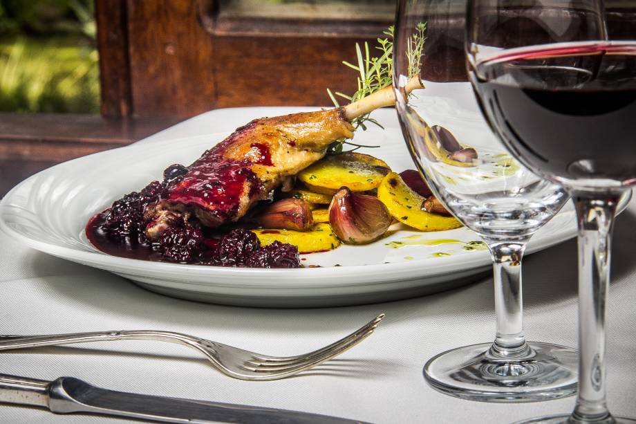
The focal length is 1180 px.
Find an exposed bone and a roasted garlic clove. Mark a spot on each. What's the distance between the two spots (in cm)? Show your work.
Exposed bone: at (379, 99), depth ~ 66.0 cm
Roasted garlic clove: at (357, 217), depth ~ 61.6 cm
Gap across the image ~ 6.7 cm
Depth gap = 66.0 - 61.6 = 4.4 cm
Distance = sqrt(gap across the image**2 + depth gap**2) = sqrt(6.7**2 + 4.4**2) = 8.0 cm
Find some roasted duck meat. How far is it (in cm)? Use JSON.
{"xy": [254, 164], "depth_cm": 66.1}
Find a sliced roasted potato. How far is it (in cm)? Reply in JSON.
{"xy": [344, 173], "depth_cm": 67.2}
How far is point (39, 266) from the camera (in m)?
0.592
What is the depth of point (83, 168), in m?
0.704
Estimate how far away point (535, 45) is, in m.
0.447
